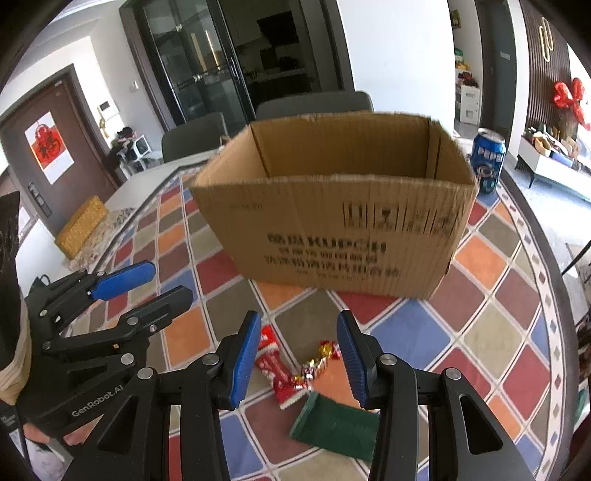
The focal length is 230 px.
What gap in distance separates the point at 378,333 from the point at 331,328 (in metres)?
0.050

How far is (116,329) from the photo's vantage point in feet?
0.284

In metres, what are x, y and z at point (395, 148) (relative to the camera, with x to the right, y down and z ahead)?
(0.114, -0.125, 0.231)

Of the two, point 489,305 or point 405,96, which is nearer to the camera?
point 489,305

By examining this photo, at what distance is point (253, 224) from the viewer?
0.192 metres

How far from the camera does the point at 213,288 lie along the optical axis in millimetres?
295

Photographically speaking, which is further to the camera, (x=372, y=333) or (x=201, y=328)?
(x=201, y=328)

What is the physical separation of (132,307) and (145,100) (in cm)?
194.4

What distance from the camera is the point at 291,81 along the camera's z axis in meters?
2.542

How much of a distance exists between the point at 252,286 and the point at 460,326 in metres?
0.250

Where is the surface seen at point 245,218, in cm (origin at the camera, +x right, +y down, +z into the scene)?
(-4.5, -3.0, 18.9)

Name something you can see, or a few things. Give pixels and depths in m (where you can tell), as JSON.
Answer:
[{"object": "green packet", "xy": [336, 426], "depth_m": 0.153}, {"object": "blue Pepsi can", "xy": [488, 163]}, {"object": "yellow woven box", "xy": [81, 226]}, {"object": "red snack packet", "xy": [275, 370], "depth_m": 0.190}, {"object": "small foil-wrapped candy", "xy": [320, 361], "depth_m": 0.191}]

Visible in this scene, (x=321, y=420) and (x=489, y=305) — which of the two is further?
(x=489, y=305)

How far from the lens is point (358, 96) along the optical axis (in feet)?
1.686

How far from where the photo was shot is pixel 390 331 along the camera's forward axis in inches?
8.21

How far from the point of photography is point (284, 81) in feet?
8.417

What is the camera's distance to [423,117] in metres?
0.189

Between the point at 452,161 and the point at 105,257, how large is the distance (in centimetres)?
71.0
